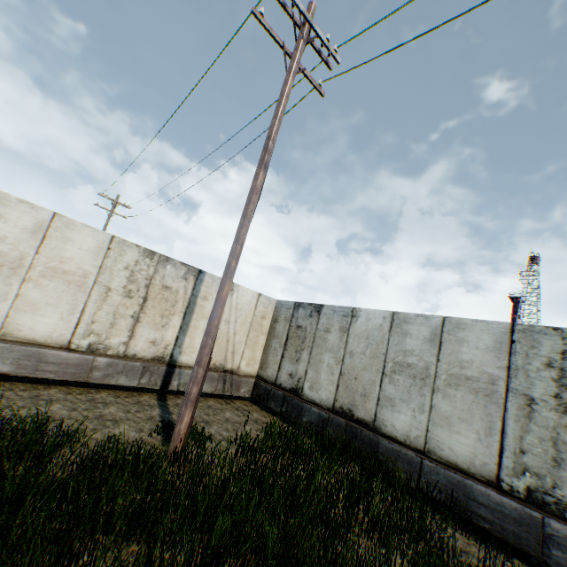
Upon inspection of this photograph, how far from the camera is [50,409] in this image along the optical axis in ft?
17.4

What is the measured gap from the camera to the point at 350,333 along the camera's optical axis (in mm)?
8047

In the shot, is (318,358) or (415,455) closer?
(415,455)

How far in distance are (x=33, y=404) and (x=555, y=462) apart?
9116 millimetres

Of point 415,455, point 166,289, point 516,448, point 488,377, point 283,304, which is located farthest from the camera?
point 283,304

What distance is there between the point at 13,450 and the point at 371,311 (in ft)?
23.7

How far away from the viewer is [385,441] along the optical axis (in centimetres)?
641

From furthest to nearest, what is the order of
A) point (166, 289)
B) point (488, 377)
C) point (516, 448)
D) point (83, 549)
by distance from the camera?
1. point (166, 289)
2. point (488, 377)
3. point (516, 448)
4. point (83, 549)

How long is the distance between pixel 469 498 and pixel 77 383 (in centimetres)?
891

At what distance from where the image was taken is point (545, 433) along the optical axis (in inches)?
186

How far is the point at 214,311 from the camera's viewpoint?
5.11 meters

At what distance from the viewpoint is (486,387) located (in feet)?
17.9

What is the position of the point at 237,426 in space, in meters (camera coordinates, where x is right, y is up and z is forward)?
(-1.15, -3.62, 7.18)

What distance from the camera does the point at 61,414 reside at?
5250 millimetres

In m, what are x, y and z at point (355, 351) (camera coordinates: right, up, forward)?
(1.97, -1.85, 7.75)

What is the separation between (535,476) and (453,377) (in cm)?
184

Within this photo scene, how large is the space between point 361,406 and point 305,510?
3659 mm

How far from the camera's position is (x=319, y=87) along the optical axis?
23.1 feet

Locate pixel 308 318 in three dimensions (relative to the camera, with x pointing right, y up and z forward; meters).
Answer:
(0.84, -1.16, 9.38)

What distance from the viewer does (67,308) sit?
21.9 feet

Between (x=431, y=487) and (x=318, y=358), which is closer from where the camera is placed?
(x=431, y=487)

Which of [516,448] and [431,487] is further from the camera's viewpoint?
[431,487]

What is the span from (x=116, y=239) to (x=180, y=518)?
6493 mm
